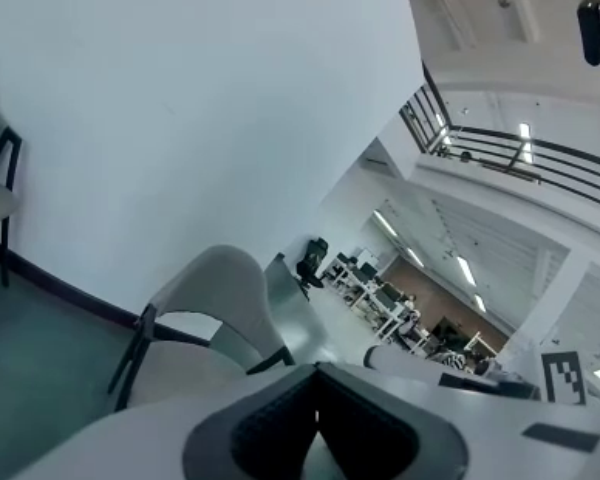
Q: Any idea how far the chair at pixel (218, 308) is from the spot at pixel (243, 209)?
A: Approximately 1.5 feet.
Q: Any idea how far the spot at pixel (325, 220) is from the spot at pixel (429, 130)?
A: Approximately 7.7 feet.
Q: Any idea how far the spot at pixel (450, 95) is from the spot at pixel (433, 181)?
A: Approximately 10.2 feet.
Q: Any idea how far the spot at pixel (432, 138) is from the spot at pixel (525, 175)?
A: Approximately 5.0 feet.
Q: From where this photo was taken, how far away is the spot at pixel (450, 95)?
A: I'd say 13.4 feet.
